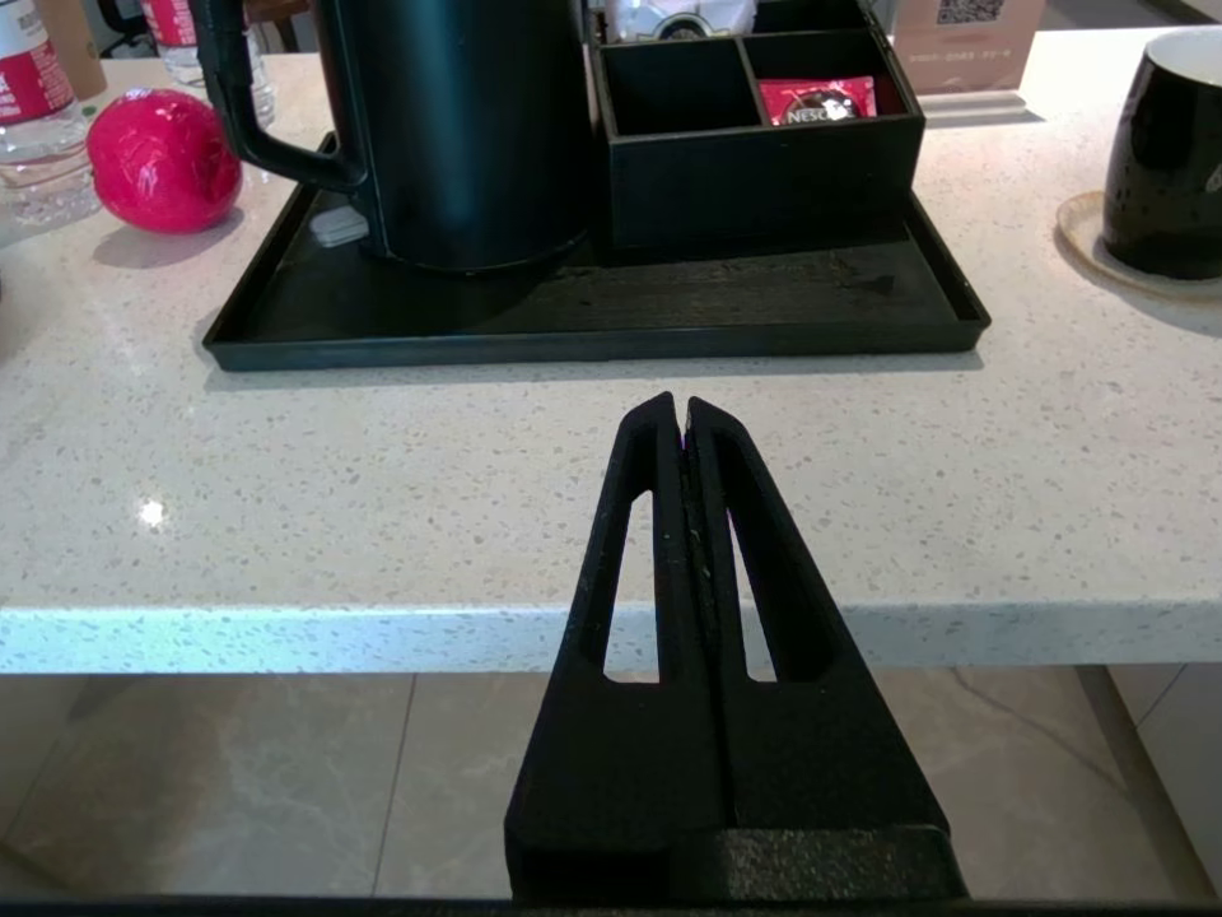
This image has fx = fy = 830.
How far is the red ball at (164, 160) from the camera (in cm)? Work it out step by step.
Real size ≈ 7.7 cm
Opposite edges: (164, 89), (164, 232)
Size in the image = 232 − 89 = 143 px
Depth = focal length × real size / size in the image = 830 × 7.7 / 143 = 44.7 cm
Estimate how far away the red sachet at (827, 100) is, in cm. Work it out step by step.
Real size ≈ 6.2 cm
Opposite edges: (764, 102), (875, 99)
Size in the image = √((875 − 764)² + (102 − 99)²) = 111 px
Depth = focal length × real size / size in the image = 830 × 6.2 / 111 = 46.4 cm
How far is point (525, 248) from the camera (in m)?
0.43
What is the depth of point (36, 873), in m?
0.91
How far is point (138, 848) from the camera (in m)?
1.08
